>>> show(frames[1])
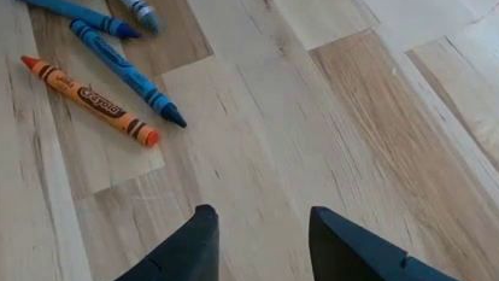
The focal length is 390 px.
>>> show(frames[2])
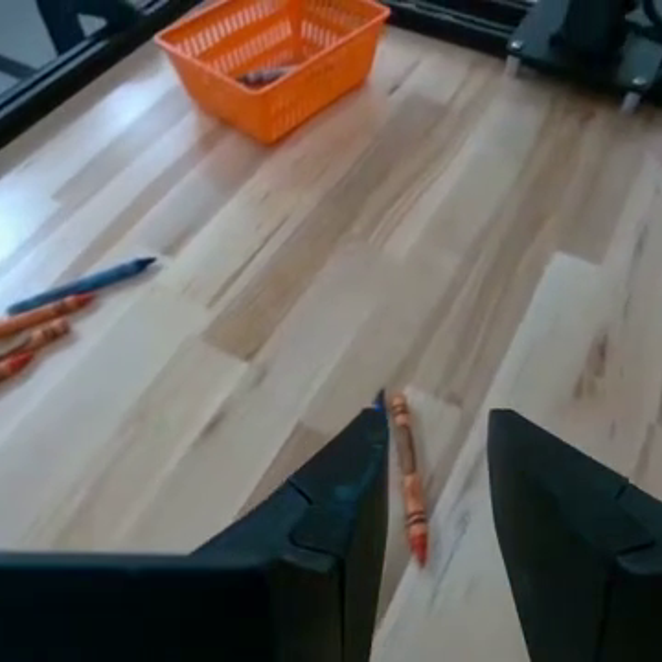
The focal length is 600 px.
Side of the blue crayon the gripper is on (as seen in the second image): right
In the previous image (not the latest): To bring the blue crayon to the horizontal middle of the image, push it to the right.
